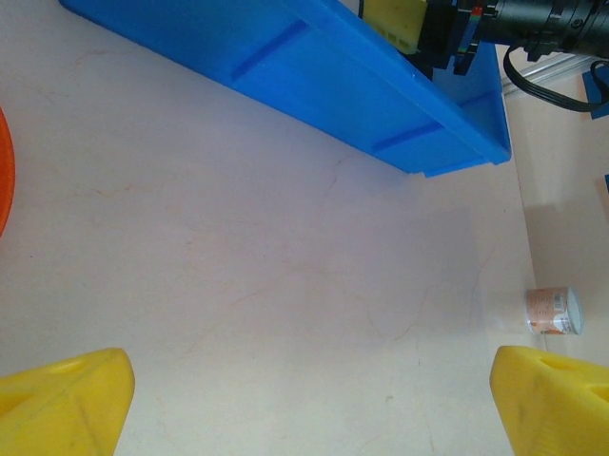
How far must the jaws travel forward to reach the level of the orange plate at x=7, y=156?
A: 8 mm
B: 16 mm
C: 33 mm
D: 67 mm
D: 67 mm
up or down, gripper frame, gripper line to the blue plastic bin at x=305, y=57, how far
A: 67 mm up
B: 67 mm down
A: 67 mm up
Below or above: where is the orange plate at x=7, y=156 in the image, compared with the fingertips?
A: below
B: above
B: above
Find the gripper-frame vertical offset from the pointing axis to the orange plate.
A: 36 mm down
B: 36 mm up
B: 36 mm up
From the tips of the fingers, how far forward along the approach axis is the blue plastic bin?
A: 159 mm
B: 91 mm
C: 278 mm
A: 159 mm
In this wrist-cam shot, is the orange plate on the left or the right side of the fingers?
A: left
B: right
A: left
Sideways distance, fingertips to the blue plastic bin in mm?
2 mm to the left.
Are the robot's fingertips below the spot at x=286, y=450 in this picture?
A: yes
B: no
B: no
